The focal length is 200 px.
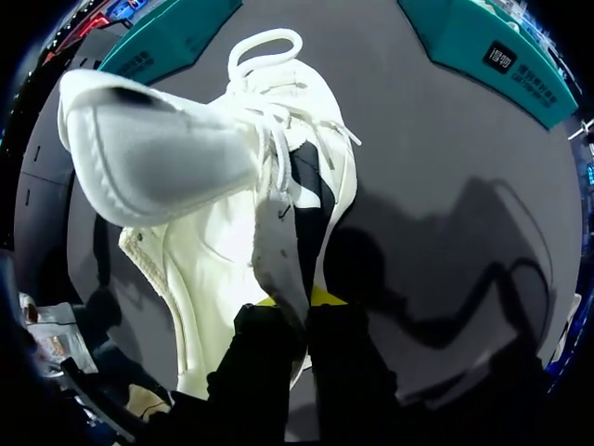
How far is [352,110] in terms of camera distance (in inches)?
7.38

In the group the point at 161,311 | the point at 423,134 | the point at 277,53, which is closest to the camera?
the point at 423,134

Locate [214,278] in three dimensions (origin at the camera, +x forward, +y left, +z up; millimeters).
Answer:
(177, 87, -65)

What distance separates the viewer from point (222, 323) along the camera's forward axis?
17.2 cm

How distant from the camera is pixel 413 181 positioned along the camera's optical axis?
16.8cm

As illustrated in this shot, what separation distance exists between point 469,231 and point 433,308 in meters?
0.087

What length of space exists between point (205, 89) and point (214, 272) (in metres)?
0.261

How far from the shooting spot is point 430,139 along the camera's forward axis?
0.555 ft

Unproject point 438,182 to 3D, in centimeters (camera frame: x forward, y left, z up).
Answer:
(16.3, -13.9, 3.2)

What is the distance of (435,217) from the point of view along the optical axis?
0.160 metres

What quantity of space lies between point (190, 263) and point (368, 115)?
9.68 inches

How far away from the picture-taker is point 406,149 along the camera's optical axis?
172 millimetres

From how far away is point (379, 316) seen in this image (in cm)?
15.8

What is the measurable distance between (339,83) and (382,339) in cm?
28.5

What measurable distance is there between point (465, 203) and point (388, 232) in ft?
0.325

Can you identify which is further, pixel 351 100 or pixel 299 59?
pixel 299 59

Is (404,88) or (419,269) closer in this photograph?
(419,269)

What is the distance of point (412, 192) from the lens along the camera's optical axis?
0.547 feet

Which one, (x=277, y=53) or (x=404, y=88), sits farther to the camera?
(x=277, y=53)

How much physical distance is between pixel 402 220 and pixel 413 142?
0.084m

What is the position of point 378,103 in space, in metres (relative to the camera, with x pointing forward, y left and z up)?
(0.184, -0.086, 0.123)

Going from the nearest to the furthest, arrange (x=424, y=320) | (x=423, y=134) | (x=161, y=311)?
(x=424, y=320), (x=423, y=134), (x=161, y=311)

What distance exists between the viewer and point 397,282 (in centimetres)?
15.9
